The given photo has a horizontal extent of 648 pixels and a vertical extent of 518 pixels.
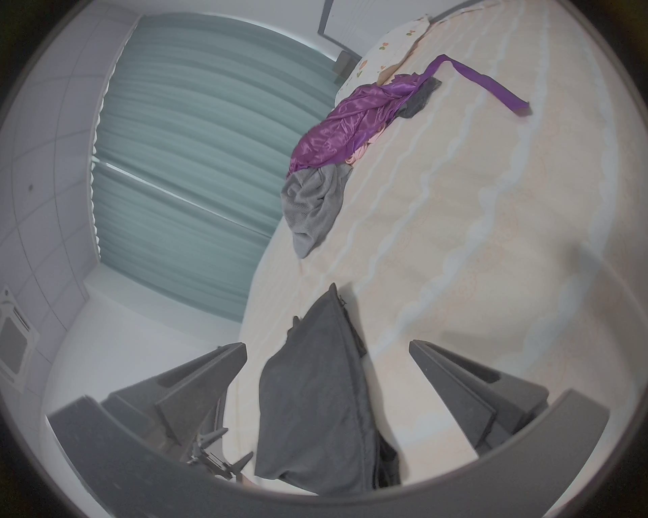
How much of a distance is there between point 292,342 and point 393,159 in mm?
330

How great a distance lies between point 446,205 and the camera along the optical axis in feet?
0.436

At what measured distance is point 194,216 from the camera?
4.943 ft

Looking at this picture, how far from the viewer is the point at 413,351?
8.4cm

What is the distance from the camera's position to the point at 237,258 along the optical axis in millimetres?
1871

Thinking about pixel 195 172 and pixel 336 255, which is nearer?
pixel 336 255

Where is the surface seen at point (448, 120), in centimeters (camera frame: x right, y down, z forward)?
(15.4, -17.0, 15.0)

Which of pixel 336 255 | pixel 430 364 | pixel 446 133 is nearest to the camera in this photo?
pixel 430 364

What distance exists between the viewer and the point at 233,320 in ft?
8.092

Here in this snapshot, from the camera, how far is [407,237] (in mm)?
163

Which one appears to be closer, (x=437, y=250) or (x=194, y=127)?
(x=437, y=250)

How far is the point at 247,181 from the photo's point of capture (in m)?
1.428

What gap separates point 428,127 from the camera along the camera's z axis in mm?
182

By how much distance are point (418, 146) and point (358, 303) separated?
21.7 cm

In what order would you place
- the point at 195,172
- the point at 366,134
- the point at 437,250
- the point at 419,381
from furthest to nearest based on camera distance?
the point at 195,172, the point at 366,134, the point at 437,250, the point at 419,381

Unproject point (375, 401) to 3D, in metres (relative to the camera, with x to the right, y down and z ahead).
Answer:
(0.044, 0.121, 0.120)

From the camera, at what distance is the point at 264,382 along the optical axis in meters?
0.316

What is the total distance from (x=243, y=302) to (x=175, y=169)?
1801 mm

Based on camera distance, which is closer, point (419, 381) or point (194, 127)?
point (419, 381)

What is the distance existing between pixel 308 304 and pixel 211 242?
185.7cm

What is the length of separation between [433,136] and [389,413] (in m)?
0.294

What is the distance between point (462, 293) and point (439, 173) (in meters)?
0.125

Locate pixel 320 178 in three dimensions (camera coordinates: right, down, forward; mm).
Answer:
(-6, -178, 366)
